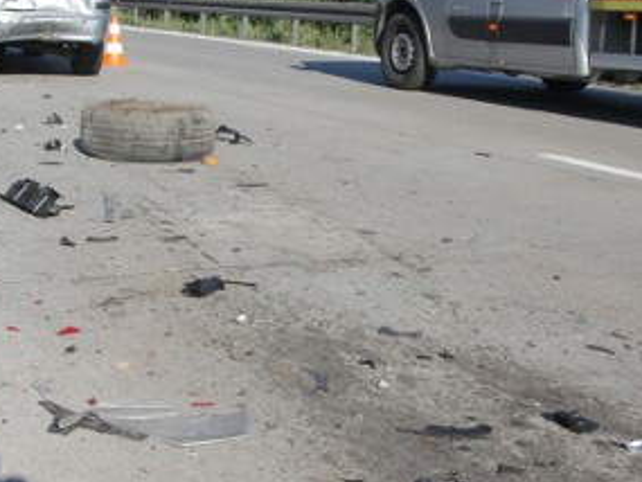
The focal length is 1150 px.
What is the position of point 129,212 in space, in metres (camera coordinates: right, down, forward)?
(-0.98, -0.14, 5.84)

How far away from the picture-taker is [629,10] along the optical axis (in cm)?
945

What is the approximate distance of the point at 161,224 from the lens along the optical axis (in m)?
5.64

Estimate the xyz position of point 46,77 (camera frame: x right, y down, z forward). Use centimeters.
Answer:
(-289, -172, 1200)

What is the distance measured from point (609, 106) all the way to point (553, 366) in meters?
8.26

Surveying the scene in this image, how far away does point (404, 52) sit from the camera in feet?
41.1

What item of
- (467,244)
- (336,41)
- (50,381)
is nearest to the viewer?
(50,381)

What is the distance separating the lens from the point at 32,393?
3436 millimetres

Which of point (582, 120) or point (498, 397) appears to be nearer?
point (498, 397)

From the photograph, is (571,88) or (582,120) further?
(571,88)

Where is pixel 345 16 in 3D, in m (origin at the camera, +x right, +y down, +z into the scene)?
(0.41, -3.82, 19.85)

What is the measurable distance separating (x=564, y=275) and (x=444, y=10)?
6.92 meters

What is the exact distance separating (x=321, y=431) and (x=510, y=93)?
9.89 m

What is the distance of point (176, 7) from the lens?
28011mm

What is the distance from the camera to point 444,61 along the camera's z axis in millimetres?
11786

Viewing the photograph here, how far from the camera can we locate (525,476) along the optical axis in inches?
122

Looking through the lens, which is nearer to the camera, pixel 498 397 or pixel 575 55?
pixel 498 397

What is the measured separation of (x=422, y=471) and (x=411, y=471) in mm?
30

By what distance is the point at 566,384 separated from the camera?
3804 mm

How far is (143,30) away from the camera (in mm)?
27257

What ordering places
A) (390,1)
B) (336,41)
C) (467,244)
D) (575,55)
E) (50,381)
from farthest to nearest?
(336,41)
(390,1)
(575,55)
(467,244)
(50,381)

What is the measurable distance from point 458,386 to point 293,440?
72cm
